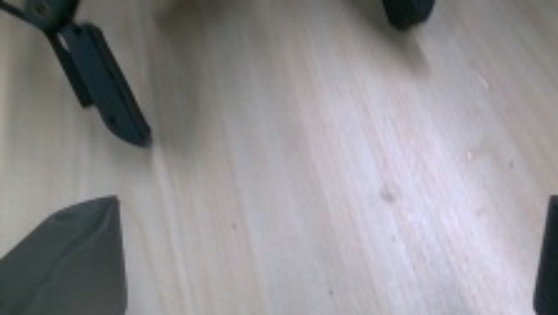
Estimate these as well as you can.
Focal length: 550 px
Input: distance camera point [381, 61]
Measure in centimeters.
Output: 18.3 cm.
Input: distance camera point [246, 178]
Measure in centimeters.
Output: 16.6 cm.
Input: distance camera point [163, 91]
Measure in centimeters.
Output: 19.2 cm.
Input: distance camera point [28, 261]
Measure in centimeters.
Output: 7.4 cm.
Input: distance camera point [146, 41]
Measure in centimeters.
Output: 20.9 cm.
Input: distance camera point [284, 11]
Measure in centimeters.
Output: 20.4 cm.
